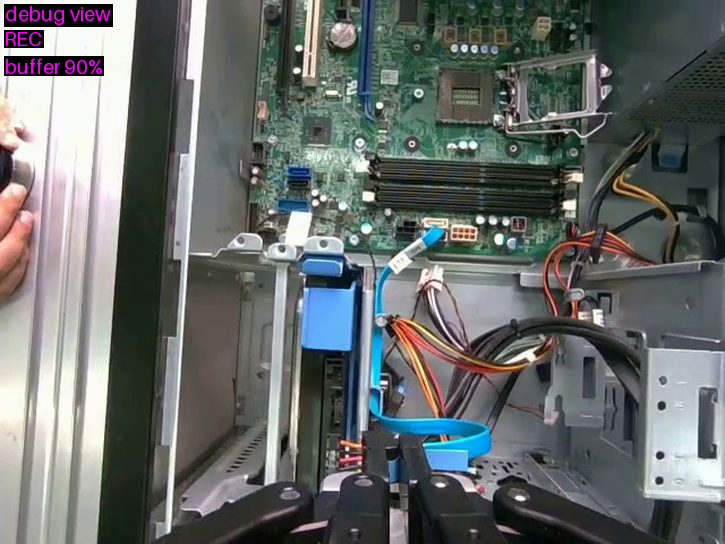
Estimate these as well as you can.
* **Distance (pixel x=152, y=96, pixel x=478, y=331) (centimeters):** 25.9
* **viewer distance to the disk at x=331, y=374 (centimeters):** 19.4
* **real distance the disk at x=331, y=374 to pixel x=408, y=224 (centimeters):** 15.8
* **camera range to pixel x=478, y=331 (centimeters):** 33.7
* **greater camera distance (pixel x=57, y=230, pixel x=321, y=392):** pixel x=57, y=230
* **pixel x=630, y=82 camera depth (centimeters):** 28.1
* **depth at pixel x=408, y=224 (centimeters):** 32.2
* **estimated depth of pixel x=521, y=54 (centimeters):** 33.2
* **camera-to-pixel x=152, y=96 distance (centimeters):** 18.1
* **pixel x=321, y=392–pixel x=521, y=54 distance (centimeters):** 29.1
